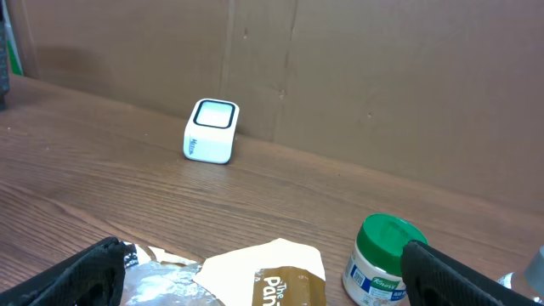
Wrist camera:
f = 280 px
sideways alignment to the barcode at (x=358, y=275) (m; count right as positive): 0.090
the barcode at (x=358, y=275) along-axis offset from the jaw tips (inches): 5.2
